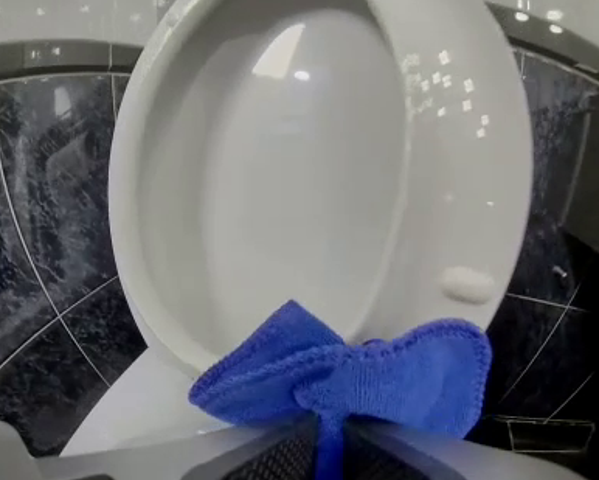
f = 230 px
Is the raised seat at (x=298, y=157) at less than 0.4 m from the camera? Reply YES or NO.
YES

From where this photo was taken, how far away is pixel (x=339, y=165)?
166 mm

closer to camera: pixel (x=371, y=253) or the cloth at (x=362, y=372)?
the cloth at (x=362, y=372)

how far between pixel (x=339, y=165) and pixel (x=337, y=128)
27 mm

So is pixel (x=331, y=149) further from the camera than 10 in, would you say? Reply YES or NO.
NO

